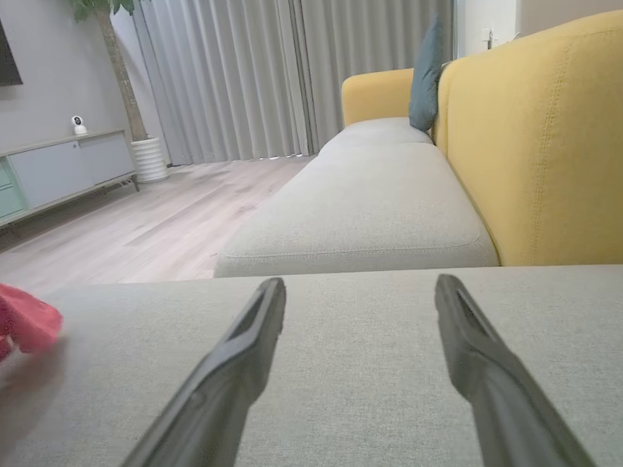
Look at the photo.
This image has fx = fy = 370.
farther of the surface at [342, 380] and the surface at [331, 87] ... the surface at [331, 87]
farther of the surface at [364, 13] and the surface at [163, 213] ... the surface at [364, 13]
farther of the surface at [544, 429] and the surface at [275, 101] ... the surface at [275, 101]
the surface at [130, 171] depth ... 3.23 m
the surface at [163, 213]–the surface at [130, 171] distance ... 0.98 m
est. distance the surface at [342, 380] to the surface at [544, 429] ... 0.27 m
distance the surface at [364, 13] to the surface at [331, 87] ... 0.69 m
